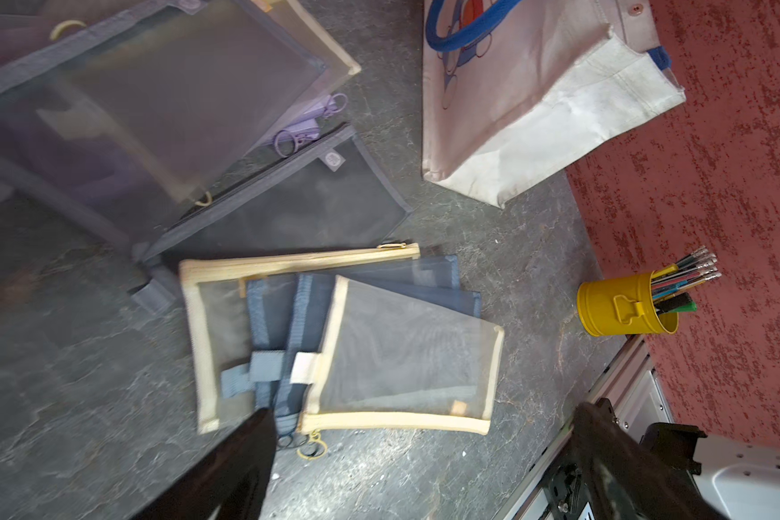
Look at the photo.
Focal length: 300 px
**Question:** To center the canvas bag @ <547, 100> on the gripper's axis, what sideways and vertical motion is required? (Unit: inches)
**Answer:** The gripper should go 4.5 in to the right and 3.1 in up.

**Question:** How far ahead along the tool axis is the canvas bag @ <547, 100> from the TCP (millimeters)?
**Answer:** 244 mm from the fingertips.

